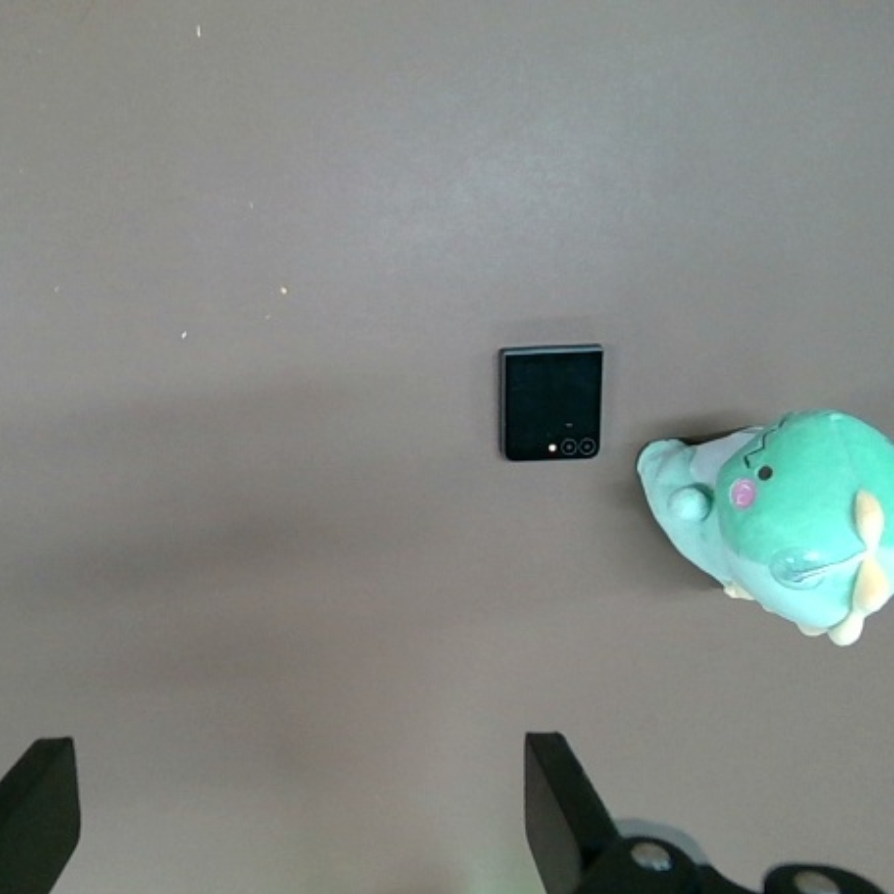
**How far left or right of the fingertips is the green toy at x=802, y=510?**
10.1 in to the right

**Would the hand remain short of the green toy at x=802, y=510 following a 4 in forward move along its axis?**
Yep

